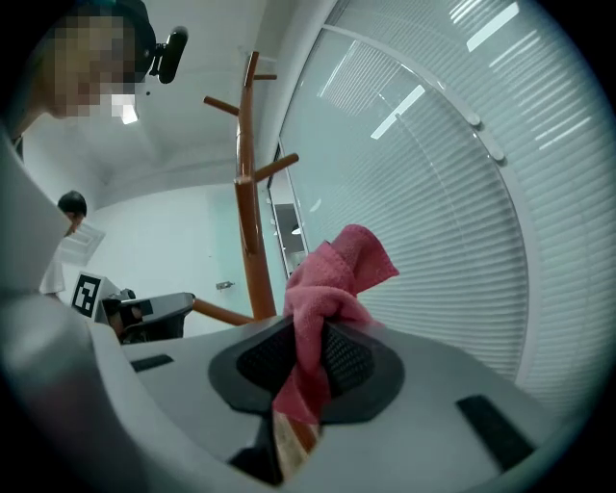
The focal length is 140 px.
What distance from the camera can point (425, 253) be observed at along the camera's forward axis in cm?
32.7

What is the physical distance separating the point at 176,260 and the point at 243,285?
0.707 m

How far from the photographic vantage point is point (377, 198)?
1.457ft

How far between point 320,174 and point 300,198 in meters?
0.254

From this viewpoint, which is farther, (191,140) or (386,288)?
(191,140)

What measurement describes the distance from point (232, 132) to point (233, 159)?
1.575 ft

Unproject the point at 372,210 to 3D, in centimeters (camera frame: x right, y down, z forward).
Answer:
(22.5, -12.5, 47.4)

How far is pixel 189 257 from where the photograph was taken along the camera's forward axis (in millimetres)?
1142

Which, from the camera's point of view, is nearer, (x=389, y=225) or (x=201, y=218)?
(x=389, y=225)

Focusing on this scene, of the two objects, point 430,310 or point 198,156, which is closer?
point 430,310

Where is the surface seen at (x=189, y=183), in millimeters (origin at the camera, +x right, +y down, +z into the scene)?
(-1352, -713, 1292)

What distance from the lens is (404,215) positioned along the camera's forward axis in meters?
0.369

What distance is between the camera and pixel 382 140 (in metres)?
0.363

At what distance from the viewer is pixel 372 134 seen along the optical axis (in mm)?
385

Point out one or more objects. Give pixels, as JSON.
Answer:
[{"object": "cloth", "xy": [327, 289]}, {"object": "pole", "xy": [251, 222]}]

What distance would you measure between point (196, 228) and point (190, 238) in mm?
116

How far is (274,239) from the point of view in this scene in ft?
5.264

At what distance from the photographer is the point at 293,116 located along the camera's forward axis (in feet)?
2.717
